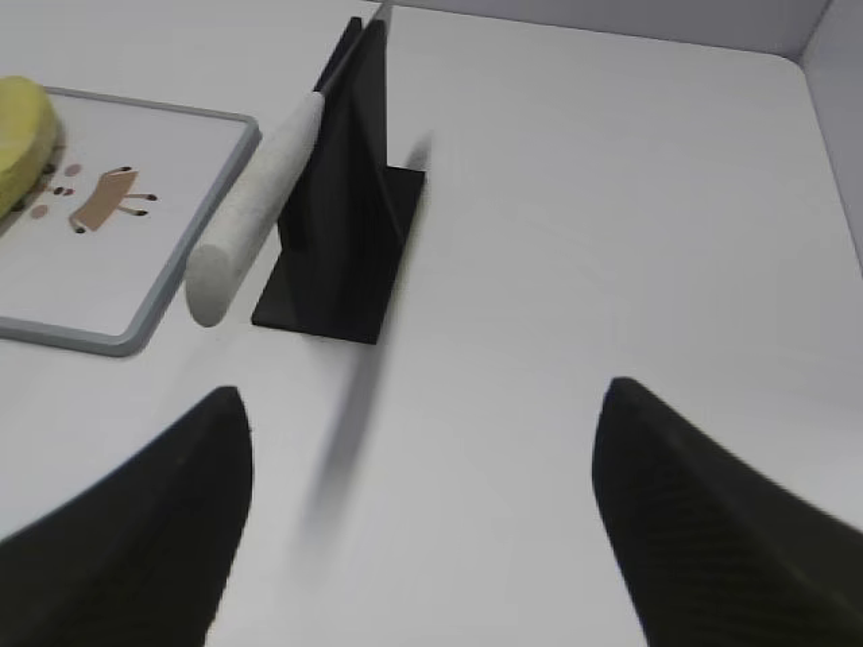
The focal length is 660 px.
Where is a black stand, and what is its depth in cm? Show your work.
Position in the image: (345, 221)
Opposite edges: (314, 333), (385, 82)
Apparent span = √((385 − 314)² + (333 − 82)²) = 261 px
Actual span ≈ 17.2 cm
Depth = focal length × actual span ÷ apparent span = 660 × 17.2 ÷ 261 = 43.5 cm
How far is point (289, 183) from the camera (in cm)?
28.8
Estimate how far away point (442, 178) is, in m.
0.498
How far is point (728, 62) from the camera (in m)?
0.606
